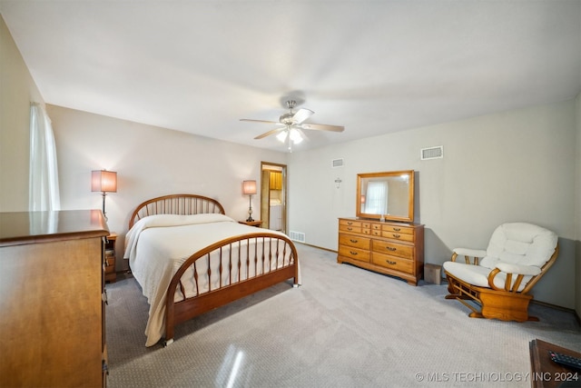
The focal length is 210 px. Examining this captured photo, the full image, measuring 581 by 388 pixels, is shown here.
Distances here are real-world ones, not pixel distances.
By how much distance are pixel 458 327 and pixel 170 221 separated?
4069 millimetres

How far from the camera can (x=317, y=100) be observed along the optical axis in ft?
8.52

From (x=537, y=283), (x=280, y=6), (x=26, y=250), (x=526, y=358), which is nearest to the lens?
(x=26, y=250)

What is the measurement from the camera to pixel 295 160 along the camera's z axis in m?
5.79

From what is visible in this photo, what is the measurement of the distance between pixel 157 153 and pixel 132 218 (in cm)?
123

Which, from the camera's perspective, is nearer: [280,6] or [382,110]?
[280,6]

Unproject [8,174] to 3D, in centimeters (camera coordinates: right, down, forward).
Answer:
(-213, -14, 158)

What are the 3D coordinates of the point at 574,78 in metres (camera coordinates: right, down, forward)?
(2.83, -1.15, 2.08)

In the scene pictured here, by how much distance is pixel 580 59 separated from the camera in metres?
1.80

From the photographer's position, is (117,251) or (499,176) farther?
(117,251)

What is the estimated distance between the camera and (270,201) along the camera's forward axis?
7.21 metres

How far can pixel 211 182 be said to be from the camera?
456 cm

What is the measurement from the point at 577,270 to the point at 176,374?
4.28 metres

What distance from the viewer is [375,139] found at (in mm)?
4195

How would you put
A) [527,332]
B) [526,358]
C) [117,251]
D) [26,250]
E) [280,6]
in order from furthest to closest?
[117,251], [527,332], [526,358], [280,6], [26,250]

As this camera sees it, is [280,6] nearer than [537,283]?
Yes

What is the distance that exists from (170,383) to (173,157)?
3.54m

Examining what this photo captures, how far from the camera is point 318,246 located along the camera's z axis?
5.25 metres

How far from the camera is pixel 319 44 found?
1.65 meters

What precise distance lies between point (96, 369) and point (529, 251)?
394 cm

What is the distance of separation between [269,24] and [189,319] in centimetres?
268

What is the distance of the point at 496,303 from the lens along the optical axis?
229 centimetres

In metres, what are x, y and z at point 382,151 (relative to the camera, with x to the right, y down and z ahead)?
(1.81, -0.84, 4.10)
